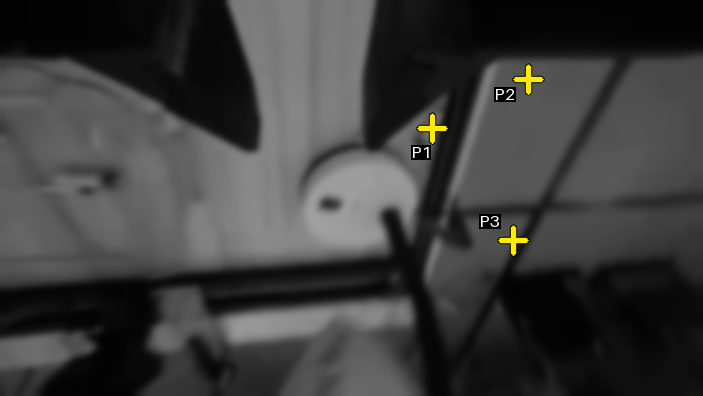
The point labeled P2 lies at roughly 1.31 m from the camera.
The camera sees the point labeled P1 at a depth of 0.36 m.
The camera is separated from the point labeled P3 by 1.94 m.
